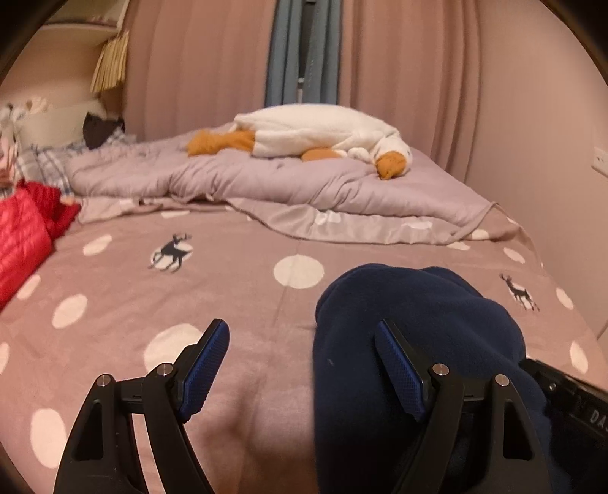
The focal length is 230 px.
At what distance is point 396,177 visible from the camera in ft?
2.072

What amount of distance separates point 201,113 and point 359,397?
4.835ft

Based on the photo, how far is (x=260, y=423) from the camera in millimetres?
148

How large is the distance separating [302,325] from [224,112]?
4.310 feet

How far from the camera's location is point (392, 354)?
0.090 metres

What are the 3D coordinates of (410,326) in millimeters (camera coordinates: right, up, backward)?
(58, -35, -115)

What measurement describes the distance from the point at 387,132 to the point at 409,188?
0.333 metres

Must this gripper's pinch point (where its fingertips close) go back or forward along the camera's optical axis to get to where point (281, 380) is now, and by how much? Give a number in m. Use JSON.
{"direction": "forward", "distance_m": 0.053}

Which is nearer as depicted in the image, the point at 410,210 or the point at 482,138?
the point at 410,210

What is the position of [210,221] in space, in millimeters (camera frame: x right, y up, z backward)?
(-173, 74, -411)

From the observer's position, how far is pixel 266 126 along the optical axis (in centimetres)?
58.3

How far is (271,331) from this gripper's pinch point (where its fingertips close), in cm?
10.8

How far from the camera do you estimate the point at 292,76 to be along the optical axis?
95.6 centimetres

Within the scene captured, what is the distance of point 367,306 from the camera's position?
13.4 centimetres

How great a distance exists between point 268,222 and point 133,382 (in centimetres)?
36.7

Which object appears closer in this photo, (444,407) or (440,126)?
(444,407)

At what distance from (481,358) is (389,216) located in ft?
1.413

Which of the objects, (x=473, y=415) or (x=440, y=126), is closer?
(x=473, y=415)

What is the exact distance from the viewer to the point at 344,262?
13.42 inches

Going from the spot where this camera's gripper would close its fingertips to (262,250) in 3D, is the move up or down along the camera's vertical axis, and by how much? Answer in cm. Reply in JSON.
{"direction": "up", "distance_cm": 5.1}

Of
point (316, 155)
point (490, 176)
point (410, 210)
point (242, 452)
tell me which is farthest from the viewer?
point (490, 176)

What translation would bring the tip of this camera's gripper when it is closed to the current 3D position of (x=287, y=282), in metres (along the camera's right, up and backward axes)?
(-0.019, 0.008, -0.163)

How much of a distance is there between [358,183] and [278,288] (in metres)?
0.316

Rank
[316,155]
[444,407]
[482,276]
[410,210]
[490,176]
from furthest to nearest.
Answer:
[490,176], [316,155], [410,210], [482,276], [444,407]

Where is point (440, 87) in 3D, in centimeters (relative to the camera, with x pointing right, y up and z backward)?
(78.8, 99.6, -89.6)

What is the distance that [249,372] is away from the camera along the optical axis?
0.186 metres

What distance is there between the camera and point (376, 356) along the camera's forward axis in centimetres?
10.7
